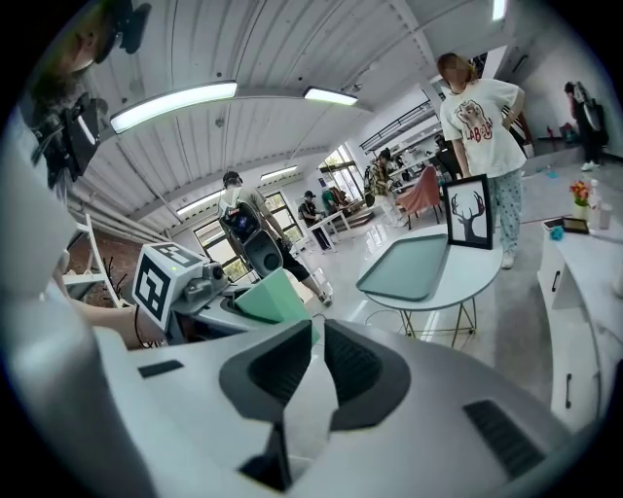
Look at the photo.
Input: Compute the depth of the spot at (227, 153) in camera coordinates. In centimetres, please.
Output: 226.4 cm
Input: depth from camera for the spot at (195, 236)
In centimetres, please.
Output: 346.9 cm
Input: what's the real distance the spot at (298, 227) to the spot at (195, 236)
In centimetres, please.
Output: 312.7 cm
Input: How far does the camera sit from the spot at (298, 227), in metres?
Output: 4.710 m
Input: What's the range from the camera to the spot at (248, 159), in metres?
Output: 2.860 m
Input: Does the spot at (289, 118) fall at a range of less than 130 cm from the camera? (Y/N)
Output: N
